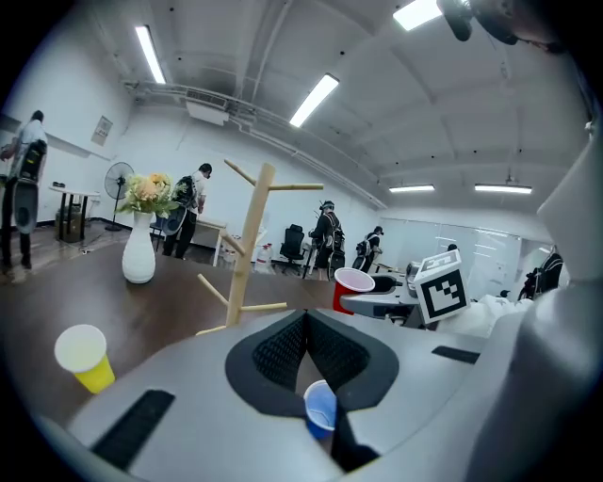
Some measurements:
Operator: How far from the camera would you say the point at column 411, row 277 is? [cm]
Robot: Estimated at 18.5 centimetres.
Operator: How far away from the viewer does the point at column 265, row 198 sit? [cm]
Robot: Approximately 17.7 centimetres.
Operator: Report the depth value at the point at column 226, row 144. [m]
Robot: Maybe 2.563 metres.
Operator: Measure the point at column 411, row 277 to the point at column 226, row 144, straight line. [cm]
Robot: It comes to 367.9 centimetres.
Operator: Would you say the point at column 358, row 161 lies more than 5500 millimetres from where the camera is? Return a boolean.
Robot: False
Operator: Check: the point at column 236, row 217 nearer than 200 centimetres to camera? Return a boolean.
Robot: False
